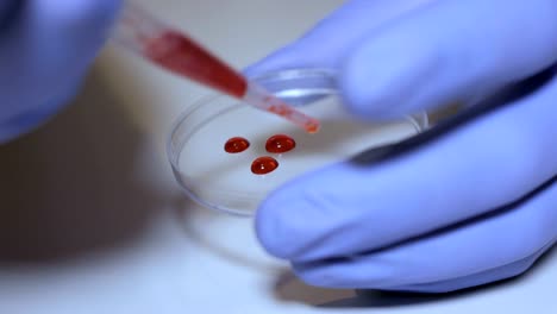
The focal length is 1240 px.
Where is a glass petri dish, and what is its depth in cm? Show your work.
Pixel: (257, 126)
Edge pixels: (171, 164), (426, 114)
Span in the image = √((426 − 171)² + (164 − 114)²) = 260 px
Real span ≈ 6.1 cm
Depth = focal length × real span / span in the image = 1240 × 6.1 / 260 = 29.1 cm
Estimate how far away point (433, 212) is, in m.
0.241
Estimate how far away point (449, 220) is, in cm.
24.5
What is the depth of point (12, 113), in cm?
23.0
